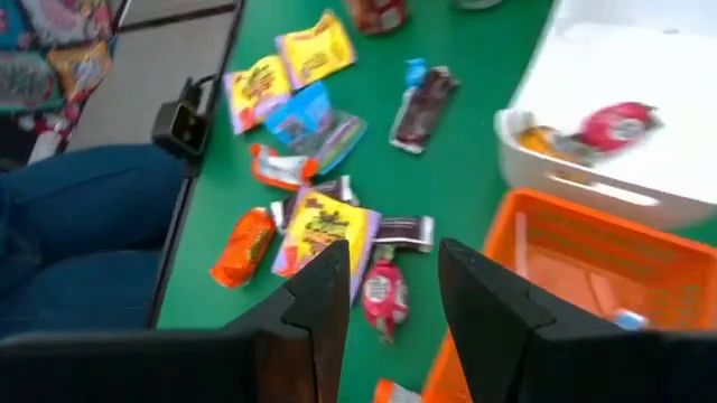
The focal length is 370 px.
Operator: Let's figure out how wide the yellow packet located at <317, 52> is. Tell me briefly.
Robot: roughly 7.4 cm
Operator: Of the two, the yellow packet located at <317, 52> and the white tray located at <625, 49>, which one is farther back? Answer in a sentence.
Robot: It's the yellow packet.
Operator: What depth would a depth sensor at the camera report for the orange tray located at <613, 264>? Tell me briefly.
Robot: About 23.9 cm from the camera.
